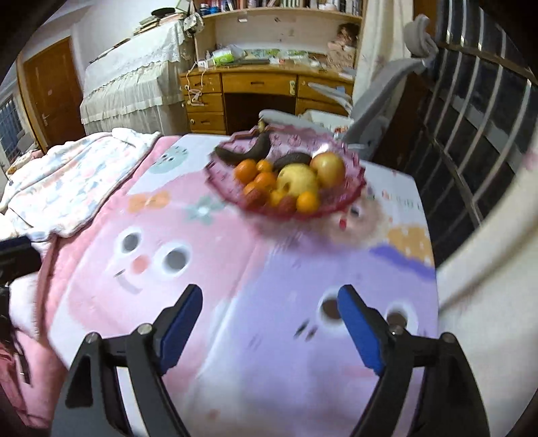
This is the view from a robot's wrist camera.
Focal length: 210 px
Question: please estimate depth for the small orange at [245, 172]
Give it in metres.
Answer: Roughly 0.338 metres

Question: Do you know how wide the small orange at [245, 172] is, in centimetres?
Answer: Roughly 4.3 centimetres

